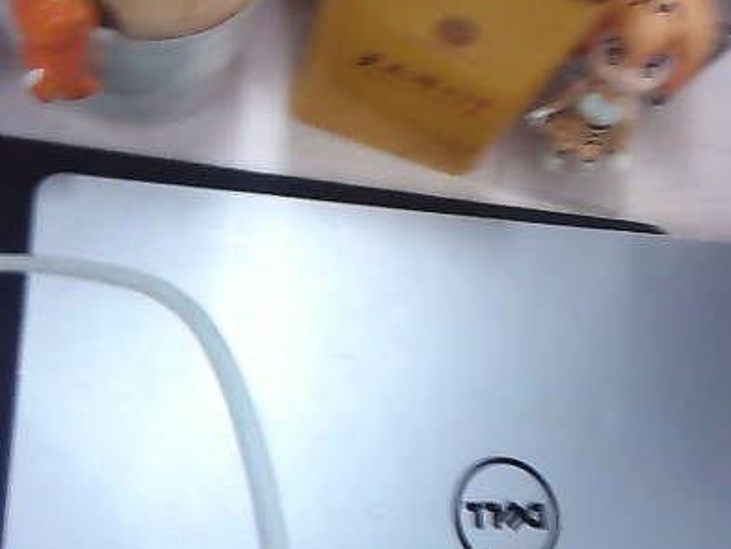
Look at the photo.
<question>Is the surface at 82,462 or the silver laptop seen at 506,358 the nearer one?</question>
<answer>The closer one is the surface at 82,462.</answer>
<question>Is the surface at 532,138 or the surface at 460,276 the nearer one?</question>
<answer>The closer one is the surface at 460,276.</answer>
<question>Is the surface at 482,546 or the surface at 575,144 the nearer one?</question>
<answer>The closer one is the surface at 482,546.</answer>
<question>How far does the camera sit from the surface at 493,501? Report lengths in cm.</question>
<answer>29.0 centimeters from the camera.</answer>
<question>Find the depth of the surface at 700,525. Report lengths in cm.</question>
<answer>About 31.1 centimeters.</answer>
